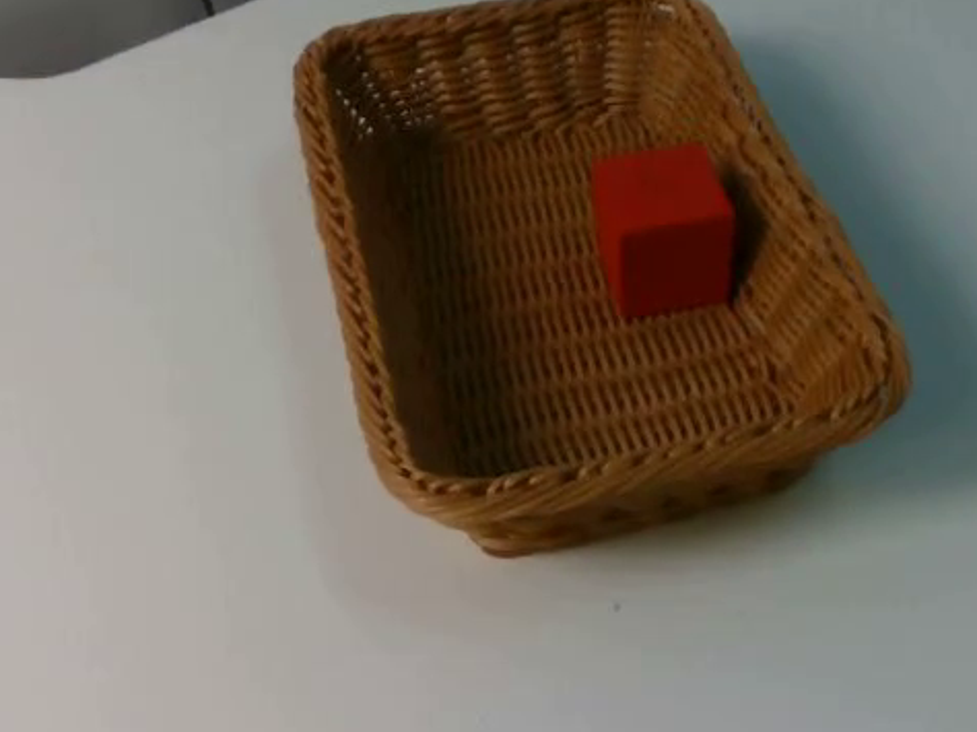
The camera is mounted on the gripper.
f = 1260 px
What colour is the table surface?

The table surface is white.

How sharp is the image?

Slightly blurry.

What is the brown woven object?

It is a rectangular wicker basket.

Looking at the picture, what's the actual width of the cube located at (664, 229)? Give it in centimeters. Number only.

6

